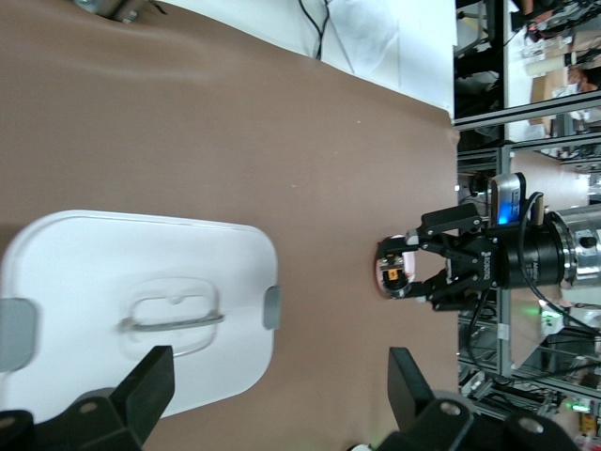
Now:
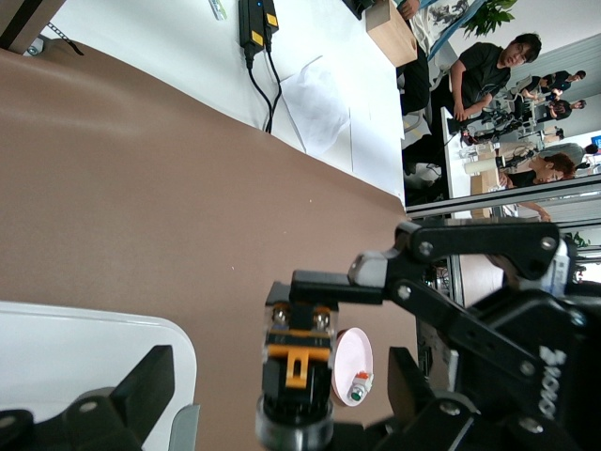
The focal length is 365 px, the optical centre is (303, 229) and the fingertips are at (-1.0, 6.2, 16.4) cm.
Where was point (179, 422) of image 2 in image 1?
[269, 296]
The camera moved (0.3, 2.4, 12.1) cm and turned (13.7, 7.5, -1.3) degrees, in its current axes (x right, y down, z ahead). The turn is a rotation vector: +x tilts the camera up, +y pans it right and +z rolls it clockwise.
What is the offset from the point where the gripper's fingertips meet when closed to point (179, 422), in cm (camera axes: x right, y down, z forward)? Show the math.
Same point in image 1: (269, 296)
Lens distortion: small
Corrected for the turn = (269, 296) rotated by (-13.7, -7.5, 1.3) degrees = (212, 394)
Shift in x = 212 - 179 = 33 px
Pixels from centre = 212 - 303 = -91 px
Depth = (focal length × move right - pixels from centre × move ahead) / shift = (365 × 0.3 - (-91) × 12.1) / 33 = (109.5 - (-1101.1)) / 33 = 1210.6 / 33 = 36.7 cm
Right of the camera ≈ -12.6 cm
Down from the camera ≈ 19.6 cm
Offset = (right, down, depth) - fingertips = (-12.6, 19.6, 36.7) - (-1.0, 6.2, 16.4) = (-11.6, 13.4, 20.3) cm
Between the fingers? no
